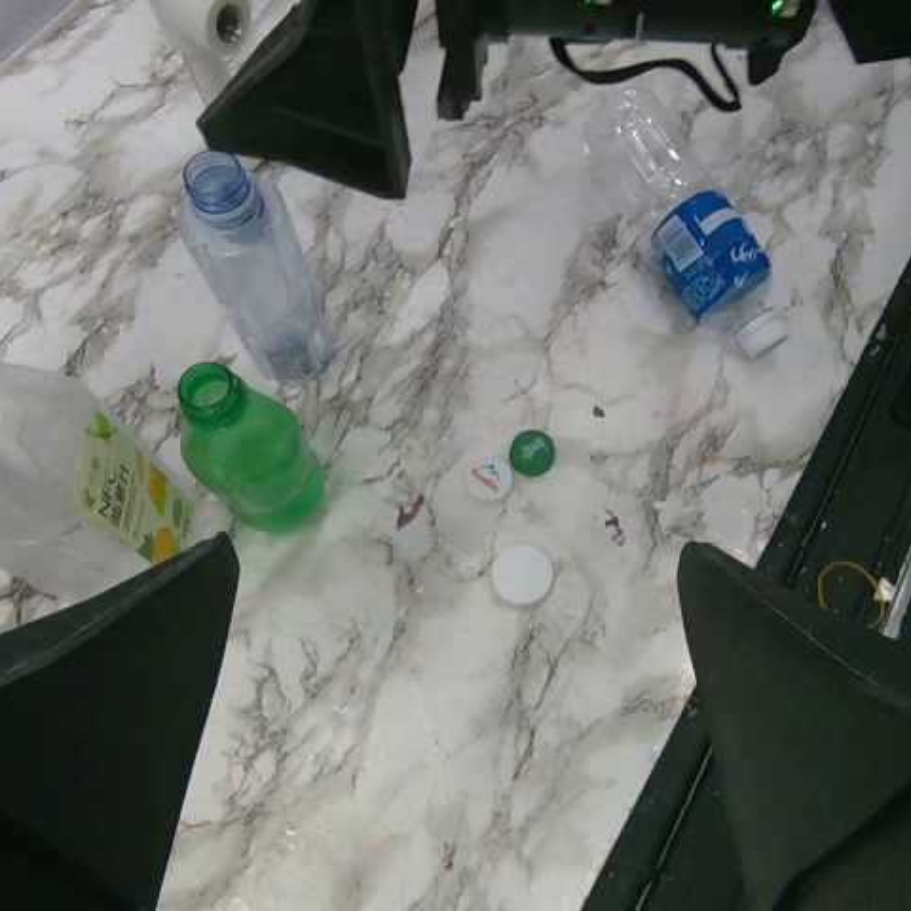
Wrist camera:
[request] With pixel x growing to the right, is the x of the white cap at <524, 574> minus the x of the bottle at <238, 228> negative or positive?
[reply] positive
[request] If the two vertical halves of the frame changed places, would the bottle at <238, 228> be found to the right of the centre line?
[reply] yes
